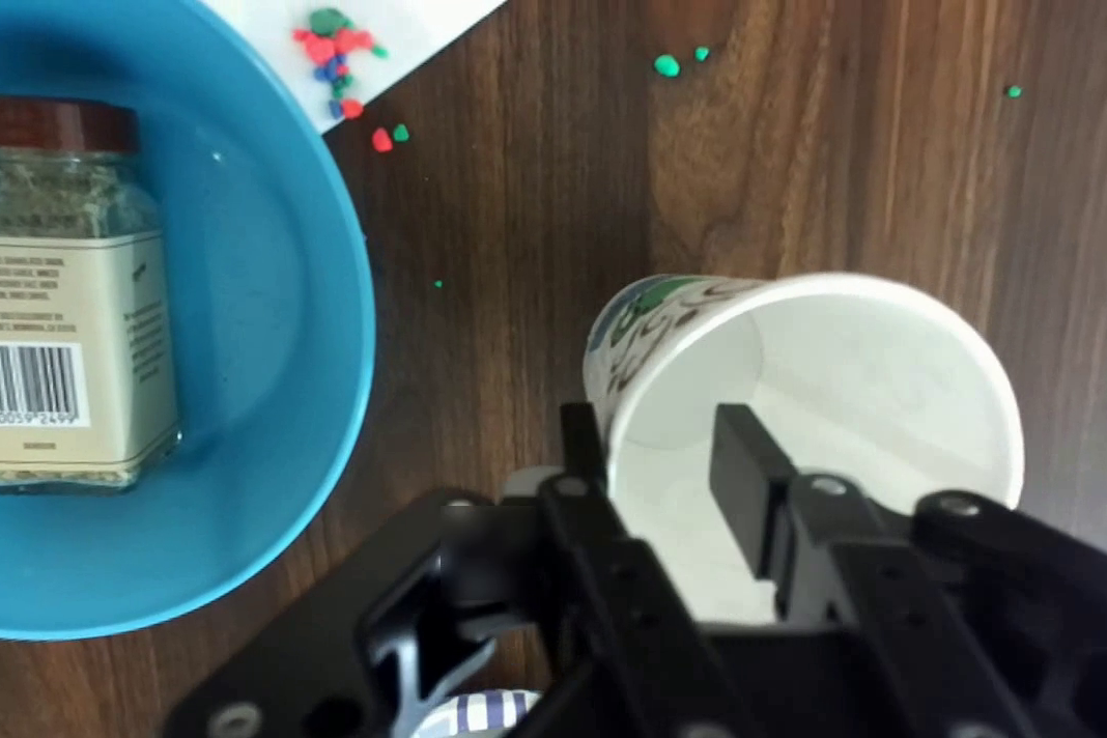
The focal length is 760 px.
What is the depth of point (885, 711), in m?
0.08
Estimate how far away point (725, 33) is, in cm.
24.0
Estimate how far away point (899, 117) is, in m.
0.25
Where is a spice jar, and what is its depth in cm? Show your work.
Pixel: (48, 210)
Opposite edges: (38, 99), (76, 491)
Apparent size = √((76 − 38)² + (491 − 99)²) = 394 px
Physical size ≈ 10.5 cm
Distance from the camera = focal length × physical size ÷ apparent size = 760 × 10.5 ÷ 394 = 20.3 cm
